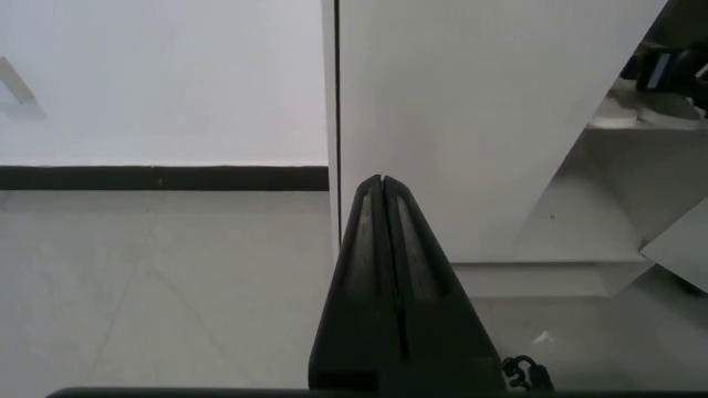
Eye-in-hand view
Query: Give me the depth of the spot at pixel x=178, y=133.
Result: 604 millimeters
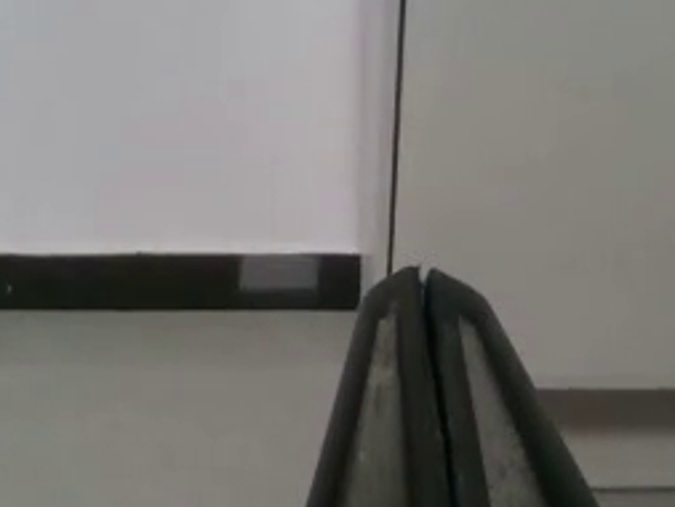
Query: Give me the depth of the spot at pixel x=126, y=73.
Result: 732 millimeters
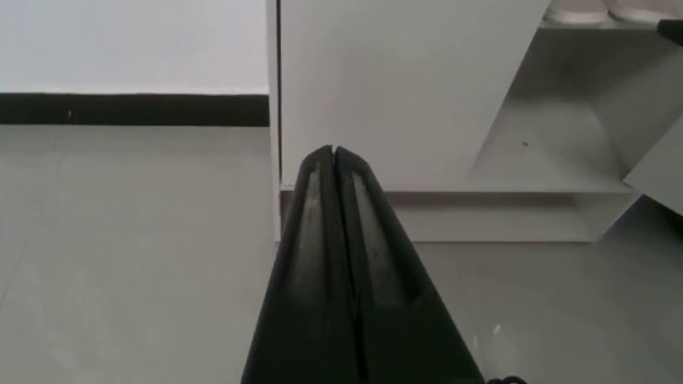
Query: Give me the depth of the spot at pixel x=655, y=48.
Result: 537 millimeters
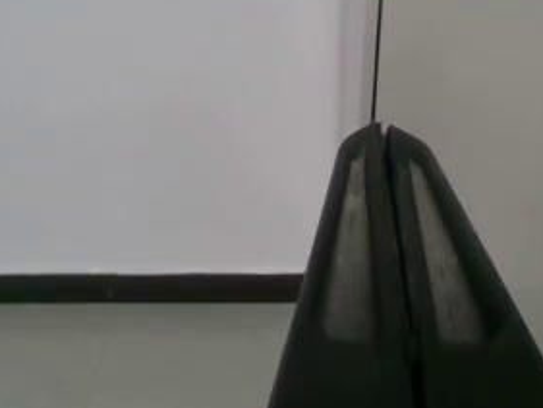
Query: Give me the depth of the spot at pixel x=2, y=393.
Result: 893 millimeters
